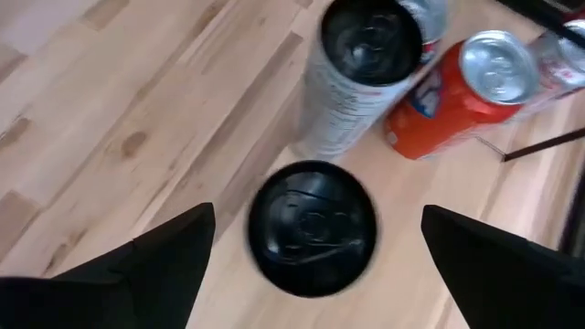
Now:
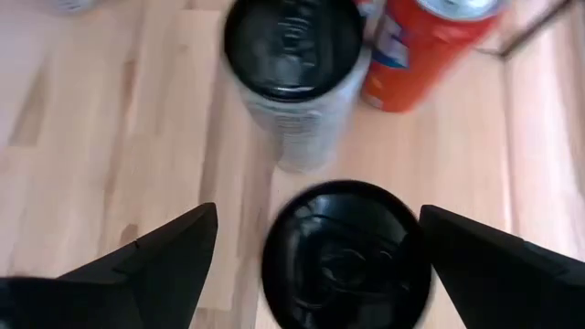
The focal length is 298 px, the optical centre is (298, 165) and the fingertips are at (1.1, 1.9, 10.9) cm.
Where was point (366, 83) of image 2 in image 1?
[392, 116]
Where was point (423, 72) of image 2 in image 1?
[442, 128]
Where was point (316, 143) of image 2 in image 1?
[339, 130]
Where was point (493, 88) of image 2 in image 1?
[487, 177]
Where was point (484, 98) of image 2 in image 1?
[477, 182]
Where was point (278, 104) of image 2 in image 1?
[337, 74]
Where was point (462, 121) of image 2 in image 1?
[451, 189]
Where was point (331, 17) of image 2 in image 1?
[400, 42]
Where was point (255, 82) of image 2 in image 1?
[329, 52]
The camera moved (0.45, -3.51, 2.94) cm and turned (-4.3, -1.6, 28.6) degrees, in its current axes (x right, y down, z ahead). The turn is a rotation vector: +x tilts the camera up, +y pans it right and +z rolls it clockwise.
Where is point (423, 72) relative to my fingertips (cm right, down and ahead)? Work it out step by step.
Match in image 1: (442, 128)
Lens distortion: small
Without the rotation = (442, 128) rotated by (4.3, 1.6, -28.6) degrees = (413, 36)
Parallax in y = 36 - 72 = -36 px
Pixels from centre = 36 - 165 = -129 px
Depth = (focal length * move down - pixels from centre * move ahead) / parallax = (298 * (-3.51) - (-129) * 2.94) / (-36) = (-1045.98 - (-379.26)) / (-36) = -666.72 / (-36) = 18.5 cm
Right of the camera = (x - centre x) * depth / focal length = (423 - 298) * 18.5 / 298 = 7.8 cm
Down from the camera = (y - centre y) * depth / focal length = (72 - 165) * 18.5 / 298 = -5.8 cm
Offset = (right, down, depth) - fingertips = (7.8, -5.8, 18.5) - (1.1, 1.9, 10.9) = (6.7, -7.7, 7.6) cm
Would the fingertips close on that exact spot? no
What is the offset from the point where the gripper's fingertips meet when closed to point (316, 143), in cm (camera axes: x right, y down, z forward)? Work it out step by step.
Match in image 1: (339, 130)
Lens distortion: small
Without the rotation = (339, 130) rotated by (4.3, 1.6, -28.6) degrees = (320, 90)
Parallax in y = 90 - 143 = -53 px
Pixels from centre = 90 - 165 = -75 px
Depth = (focal length * move down - pixels from centre * move ahead) / parallax = (298 * (-3.51) - (-75) * 2.94) / (-53) = (-1045.98 - (-220.5)) / (-53) = -825.48 / (-53) = 15.6 cm
Right of the camera = (x - centre x) * depth / focal length = (316 - 298) * 15.6 / 298 = 0.9 cm
Down from the camera = (y - centre y) * depth / focal length = (143 - 165) * 15.6 / 298 = -1.2 cm
Offset = (right, down, depth) - fingertips = (0.9, -1.2, 15.6) - (1.1, 1.9, 10.9) = (-0.2, -3.1, 4.7) cm
Would the fingertips close on that exact spot? no
